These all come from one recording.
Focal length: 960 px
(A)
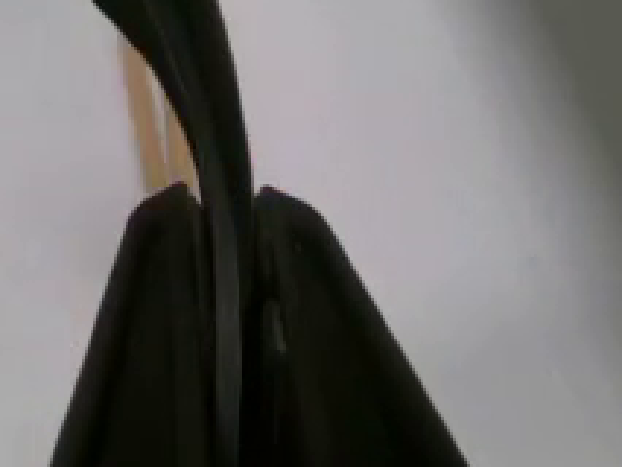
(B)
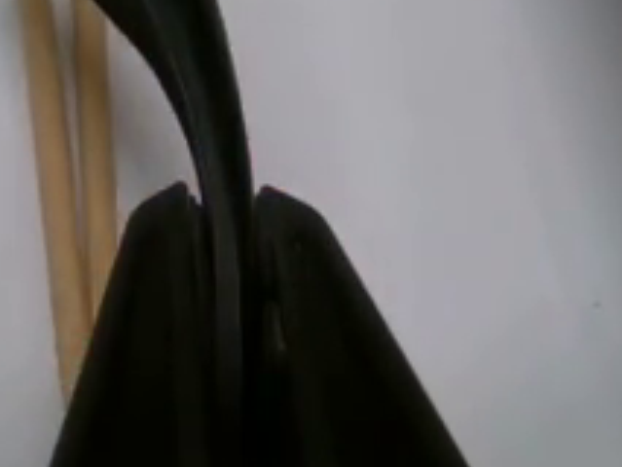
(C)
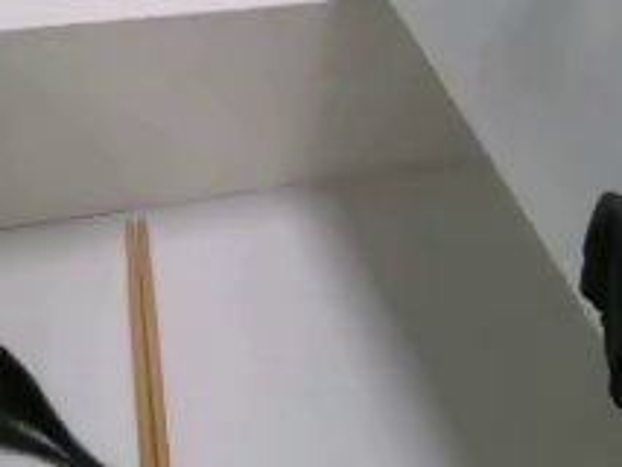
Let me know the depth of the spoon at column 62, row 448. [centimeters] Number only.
39.1
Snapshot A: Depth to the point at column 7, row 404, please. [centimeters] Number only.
26.0
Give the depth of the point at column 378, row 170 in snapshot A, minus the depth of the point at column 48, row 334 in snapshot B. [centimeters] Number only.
13.8
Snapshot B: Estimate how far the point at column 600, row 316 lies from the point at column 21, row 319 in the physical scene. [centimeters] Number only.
11.6
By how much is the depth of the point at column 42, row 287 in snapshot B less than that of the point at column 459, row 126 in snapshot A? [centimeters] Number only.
14.4
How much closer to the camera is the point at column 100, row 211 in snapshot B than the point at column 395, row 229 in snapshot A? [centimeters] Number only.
13.1
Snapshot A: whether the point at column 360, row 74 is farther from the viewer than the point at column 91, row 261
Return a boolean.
true
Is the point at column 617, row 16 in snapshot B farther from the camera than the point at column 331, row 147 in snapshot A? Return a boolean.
false
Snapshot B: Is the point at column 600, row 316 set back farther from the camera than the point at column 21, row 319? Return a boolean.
true
